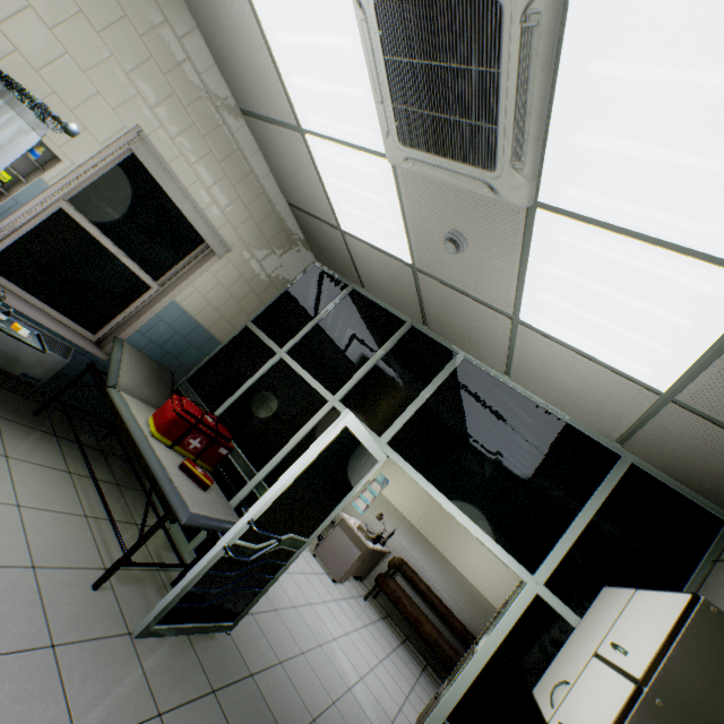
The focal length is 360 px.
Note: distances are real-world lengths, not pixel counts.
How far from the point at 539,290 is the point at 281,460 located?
2796 millimetres

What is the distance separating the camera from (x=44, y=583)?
212cm

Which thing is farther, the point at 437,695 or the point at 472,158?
the point at 437,695

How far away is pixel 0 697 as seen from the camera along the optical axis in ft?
5.10

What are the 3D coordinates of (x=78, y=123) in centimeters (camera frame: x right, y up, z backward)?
(-214, 179, -273)

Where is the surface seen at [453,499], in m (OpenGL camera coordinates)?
(0.77, -1.17, -3.07)

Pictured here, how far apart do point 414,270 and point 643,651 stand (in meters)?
2.75

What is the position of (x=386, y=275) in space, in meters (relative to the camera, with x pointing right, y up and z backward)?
(0.25, 0.89, -3.73)

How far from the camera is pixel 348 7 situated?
70.0 inches

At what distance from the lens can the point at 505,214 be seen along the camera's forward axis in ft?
6.63

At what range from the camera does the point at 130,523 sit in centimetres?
318

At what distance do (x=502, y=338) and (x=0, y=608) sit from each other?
352 centimetres

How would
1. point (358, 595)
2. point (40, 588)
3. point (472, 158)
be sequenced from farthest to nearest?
point (358, 595), point (40, 588), point (472, 158)

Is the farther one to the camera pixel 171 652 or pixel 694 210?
pixel 171 652

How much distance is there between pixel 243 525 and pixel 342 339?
231 centimetres

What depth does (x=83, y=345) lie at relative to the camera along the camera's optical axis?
347 centimetres

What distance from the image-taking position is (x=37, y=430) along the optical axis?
3.20m

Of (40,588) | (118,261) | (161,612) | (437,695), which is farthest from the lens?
(437,695)

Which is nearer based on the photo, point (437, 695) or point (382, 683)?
point (437, 695)

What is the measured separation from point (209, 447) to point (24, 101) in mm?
2532

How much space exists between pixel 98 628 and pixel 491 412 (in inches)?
127

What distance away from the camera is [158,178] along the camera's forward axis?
3.21 metres

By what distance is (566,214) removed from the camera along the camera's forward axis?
5.79 feet
